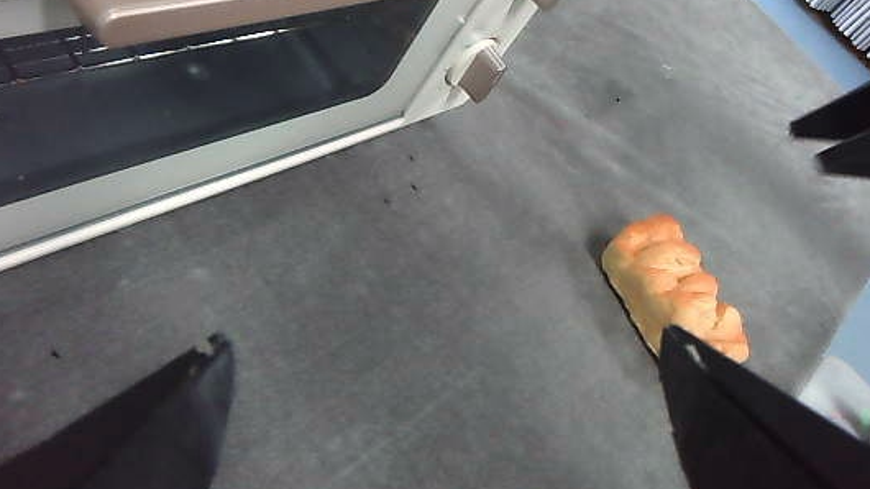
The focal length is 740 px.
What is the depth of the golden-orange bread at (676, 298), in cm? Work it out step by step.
Actual size ≈ 5.8 cm
Endpoints: (635, 325), (713, 276)
Size in the image = sqrt((713 - 635)^2 + (325 - 276)^2) = 92 px
Depth = focal length * actual size / size in the image = 740 * 5.8 / 92 = 46.7 cm
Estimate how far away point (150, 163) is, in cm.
32.3
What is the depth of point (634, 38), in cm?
70.7
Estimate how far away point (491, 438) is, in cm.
38.1
